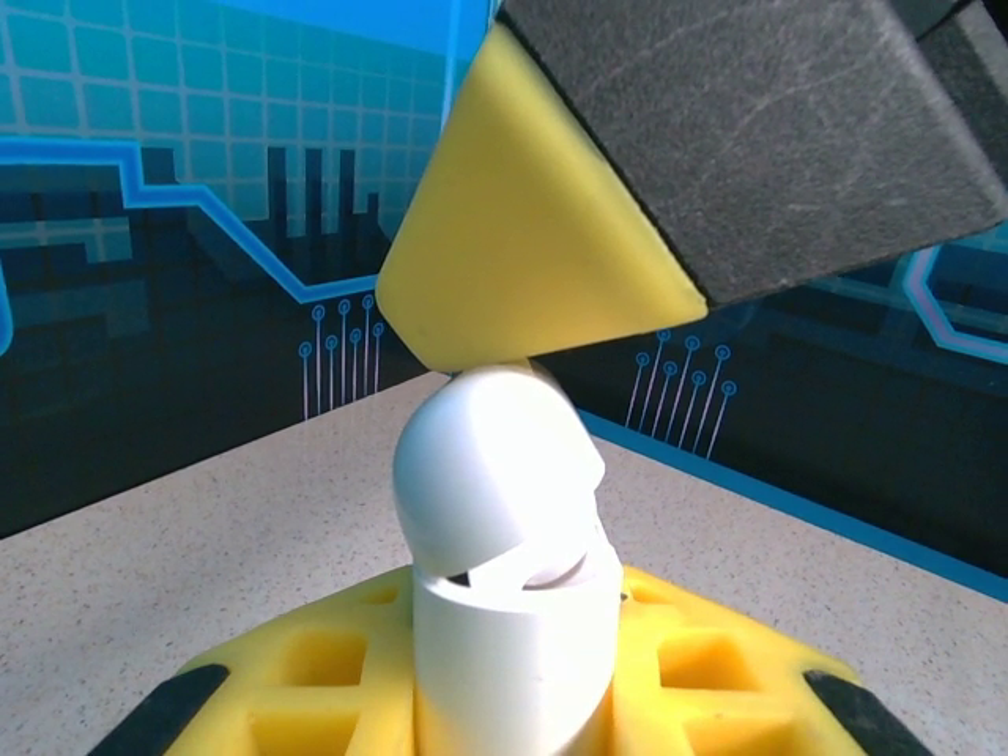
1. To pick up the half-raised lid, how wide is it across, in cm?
2.0
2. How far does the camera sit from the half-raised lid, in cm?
5.4
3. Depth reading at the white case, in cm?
5.1
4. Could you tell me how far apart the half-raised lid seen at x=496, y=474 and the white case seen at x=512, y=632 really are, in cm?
1.3
